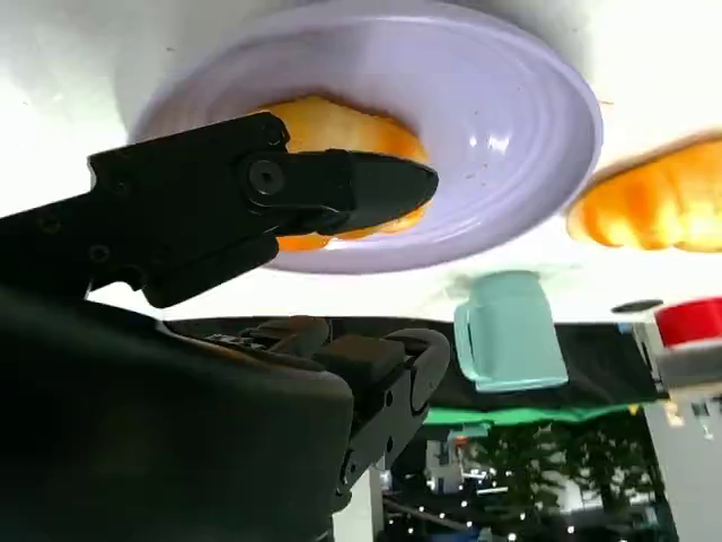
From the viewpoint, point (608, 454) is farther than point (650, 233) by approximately 128.7 inches.
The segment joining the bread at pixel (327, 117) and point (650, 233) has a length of 7.0 inches.
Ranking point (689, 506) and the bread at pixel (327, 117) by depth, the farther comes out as point (689, 506).
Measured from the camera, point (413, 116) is 7.0 inches away.
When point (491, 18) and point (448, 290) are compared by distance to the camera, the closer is point (491, 18).
